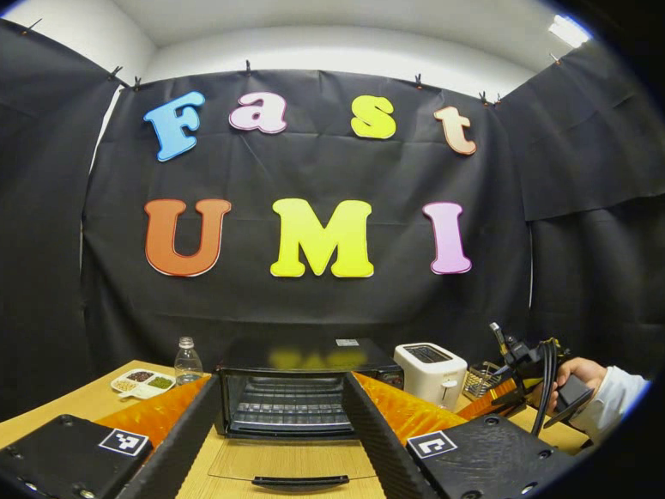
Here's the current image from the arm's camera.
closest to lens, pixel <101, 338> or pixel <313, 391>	pixel <313, 391>
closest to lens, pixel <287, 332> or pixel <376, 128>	pixel <287, 332>
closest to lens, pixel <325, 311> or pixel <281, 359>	pixel <281, 359>
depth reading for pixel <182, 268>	77 cm
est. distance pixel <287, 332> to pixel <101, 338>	68 cm
